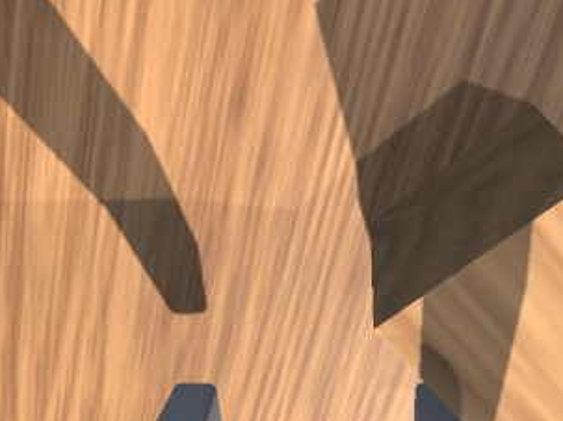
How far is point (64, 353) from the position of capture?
136 millimetres

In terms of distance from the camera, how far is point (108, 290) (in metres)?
0.129

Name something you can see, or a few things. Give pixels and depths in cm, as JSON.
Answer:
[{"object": "block", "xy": [530, 297], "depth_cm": 8.2}]

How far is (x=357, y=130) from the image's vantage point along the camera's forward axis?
4.40 inches

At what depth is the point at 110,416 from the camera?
142 mm

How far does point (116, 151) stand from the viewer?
118 millimetres

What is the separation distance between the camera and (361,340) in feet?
0.420
